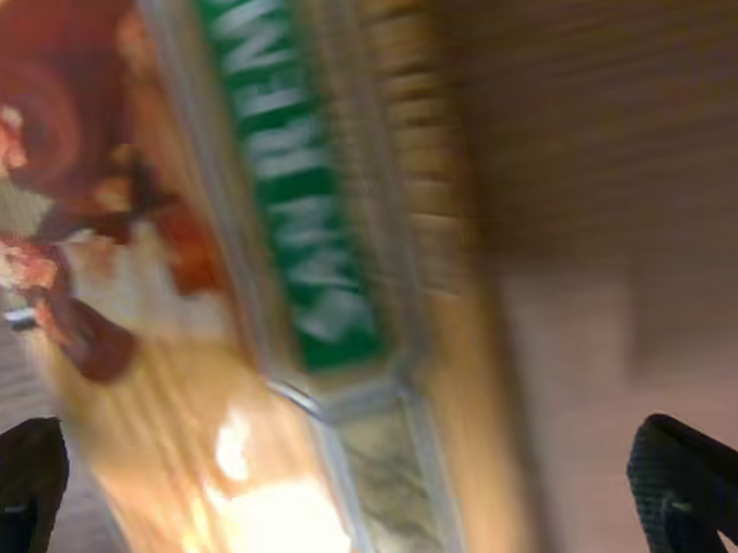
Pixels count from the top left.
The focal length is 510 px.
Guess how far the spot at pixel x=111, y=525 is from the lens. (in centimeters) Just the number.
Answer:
13.2
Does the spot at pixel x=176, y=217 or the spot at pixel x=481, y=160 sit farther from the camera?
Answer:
spot at pixel x=481, y=160
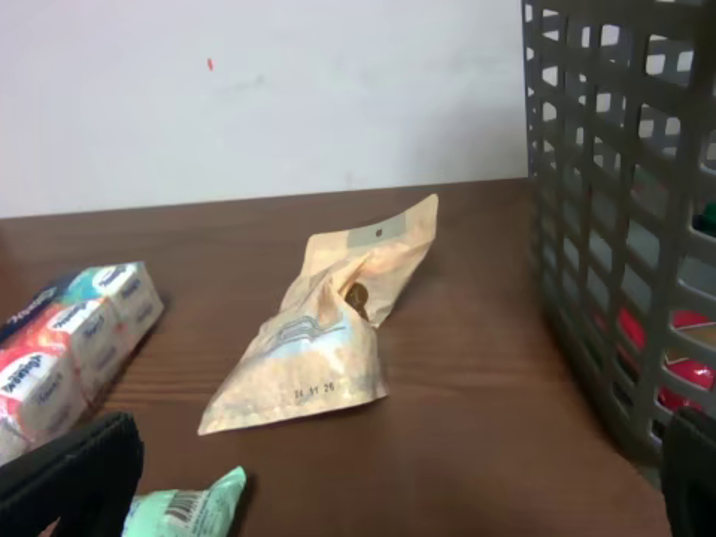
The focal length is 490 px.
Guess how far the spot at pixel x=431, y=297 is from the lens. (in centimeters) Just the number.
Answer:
41.6
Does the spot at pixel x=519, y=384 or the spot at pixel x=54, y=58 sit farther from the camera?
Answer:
spot at pixel x=54, y=58
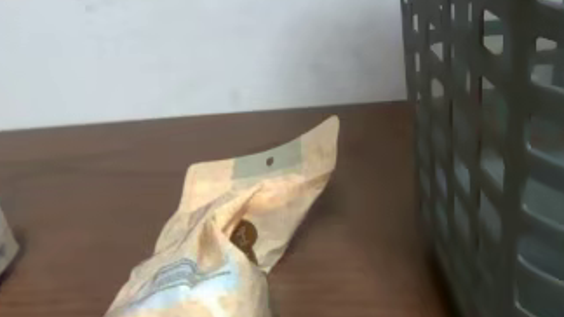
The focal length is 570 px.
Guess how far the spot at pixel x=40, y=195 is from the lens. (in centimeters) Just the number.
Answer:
50.9
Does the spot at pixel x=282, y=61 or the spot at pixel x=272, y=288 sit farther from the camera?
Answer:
spot at pixel x=282, y=61
